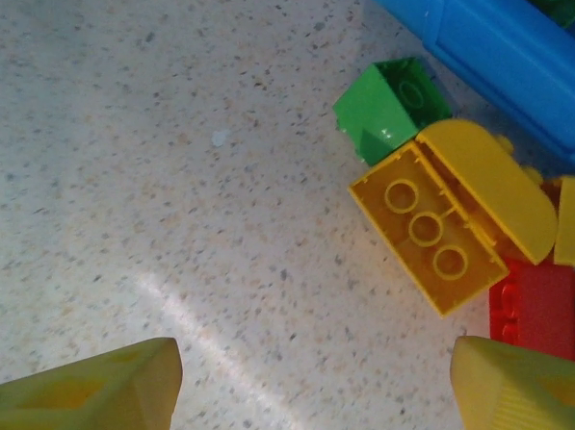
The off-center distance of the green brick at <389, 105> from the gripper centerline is 1.1 inches right.
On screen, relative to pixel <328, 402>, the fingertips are higher.
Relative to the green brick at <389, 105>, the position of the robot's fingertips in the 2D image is lower.
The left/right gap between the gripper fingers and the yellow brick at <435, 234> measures 1.9 inches right.
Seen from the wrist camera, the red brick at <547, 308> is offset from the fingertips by 3.3 inches right.
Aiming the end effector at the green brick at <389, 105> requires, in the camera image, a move up.
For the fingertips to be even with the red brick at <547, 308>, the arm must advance 1.5 inches.
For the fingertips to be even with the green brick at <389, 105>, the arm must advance 3.1 inches.
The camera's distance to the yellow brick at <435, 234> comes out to 5.8 inches.
